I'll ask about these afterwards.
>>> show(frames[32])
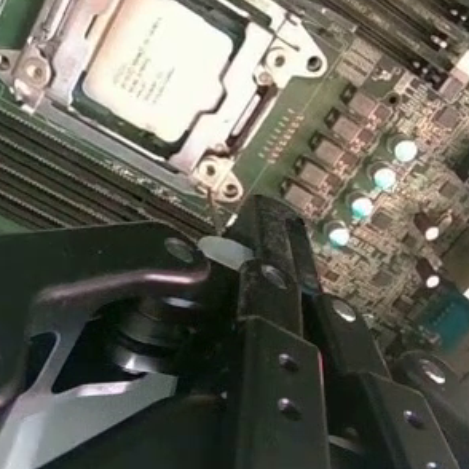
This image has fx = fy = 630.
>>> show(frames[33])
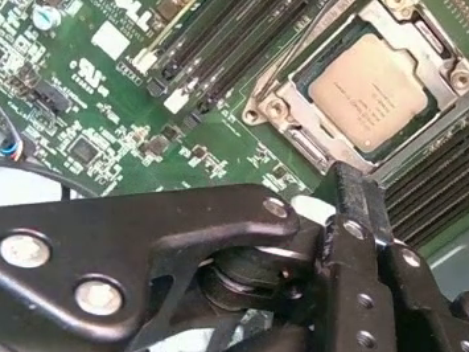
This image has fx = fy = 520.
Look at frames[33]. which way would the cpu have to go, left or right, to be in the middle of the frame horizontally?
left

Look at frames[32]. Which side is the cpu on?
left

